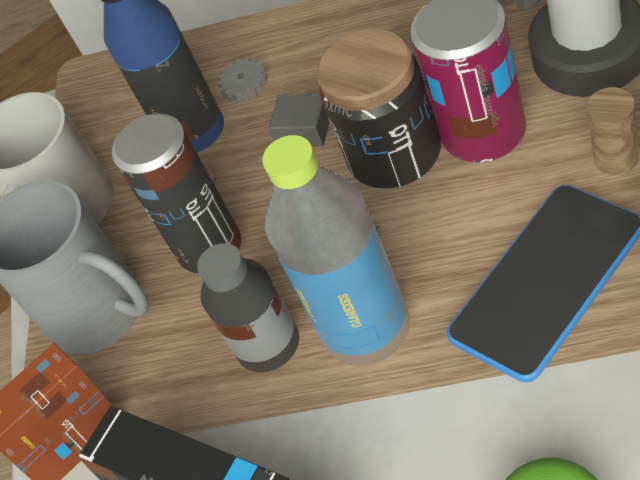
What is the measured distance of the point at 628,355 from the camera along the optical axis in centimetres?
77.6

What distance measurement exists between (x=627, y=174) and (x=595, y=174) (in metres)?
0.02

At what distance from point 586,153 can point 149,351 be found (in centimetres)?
35.6

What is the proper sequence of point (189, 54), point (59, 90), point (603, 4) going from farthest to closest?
point (59, 90) > point (189, 54) > point (603, 4)

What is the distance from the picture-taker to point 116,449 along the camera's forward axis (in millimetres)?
736

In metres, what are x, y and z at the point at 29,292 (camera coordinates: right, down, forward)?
(-0.203, 0.037, 0.829)

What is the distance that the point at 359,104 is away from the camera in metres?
0.83

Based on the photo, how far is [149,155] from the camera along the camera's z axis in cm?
80.9

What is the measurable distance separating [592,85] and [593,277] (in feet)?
0.55

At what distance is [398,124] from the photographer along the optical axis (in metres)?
0.85

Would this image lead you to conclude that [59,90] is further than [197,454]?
Yes

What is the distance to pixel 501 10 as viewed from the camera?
0.82 m

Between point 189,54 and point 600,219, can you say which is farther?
point 189,54

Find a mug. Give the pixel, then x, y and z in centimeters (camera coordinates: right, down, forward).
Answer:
(71, 275), at (-17.3, 2.5, 82.9)

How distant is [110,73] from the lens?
1075mm

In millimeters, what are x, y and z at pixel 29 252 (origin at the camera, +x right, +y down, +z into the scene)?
(-219, 9, 896)

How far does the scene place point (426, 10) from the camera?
83.5cm

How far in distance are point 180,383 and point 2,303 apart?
4.563ft
